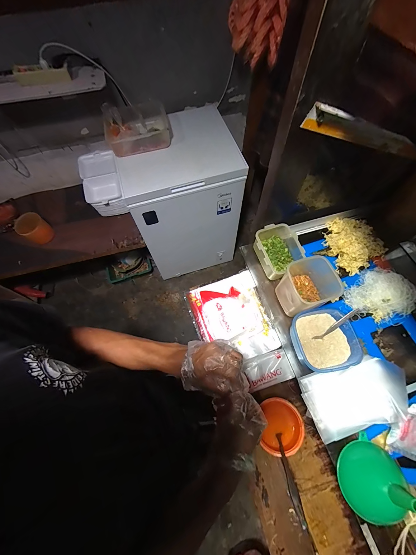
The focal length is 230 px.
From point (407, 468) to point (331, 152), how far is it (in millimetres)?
860

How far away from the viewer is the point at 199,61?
976mm

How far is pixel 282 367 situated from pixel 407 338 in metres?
0.283

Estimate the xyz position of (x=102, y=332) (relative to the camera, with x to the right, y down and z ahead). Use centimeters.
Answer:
(-20.9, 11.0, 45.0)

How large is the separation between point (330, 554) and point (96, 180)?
1.482 meters

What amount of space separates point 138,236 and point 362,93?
41.95 inches

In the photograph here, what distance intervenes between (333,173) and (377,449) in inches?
31.83

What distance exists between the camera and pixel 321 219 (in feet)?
2.030

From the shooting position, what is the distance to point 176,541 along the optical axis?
1.009ft

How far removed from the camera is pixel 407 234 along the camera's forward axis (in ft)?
1.974

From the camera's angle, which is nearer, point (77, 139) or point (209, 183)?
point (209, 183)

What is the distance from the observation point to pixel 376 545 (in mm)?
363

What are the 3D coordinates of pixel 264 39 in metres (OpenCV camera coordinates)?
(0.209, -0.886, 0.847)

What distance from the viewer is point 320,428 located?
0.423 meters

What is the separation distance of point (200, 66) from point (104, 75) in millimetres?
410

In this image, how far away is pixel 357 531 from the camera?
47.1 cm

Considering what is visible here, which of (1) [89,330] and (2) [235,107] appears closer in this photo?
(1) [89,330]

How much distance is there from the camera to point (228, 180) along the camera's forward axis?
1012mm

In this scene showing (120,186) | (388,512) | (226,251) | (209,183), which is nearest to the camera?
(388,512)

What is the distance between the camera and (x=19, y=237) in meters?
1.179

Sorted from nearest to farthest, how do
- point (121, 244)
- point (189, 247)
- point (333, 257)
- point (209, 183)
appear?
point (333, 257)
point (209, 183)
point (121, 244)
point (189, 247)

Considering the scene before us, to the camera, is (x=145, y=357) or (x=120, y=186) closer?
(x=145, y=357)

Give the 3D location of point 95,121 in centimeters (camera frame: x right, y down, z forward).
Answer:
(-53.1, -73.6, 107.6)
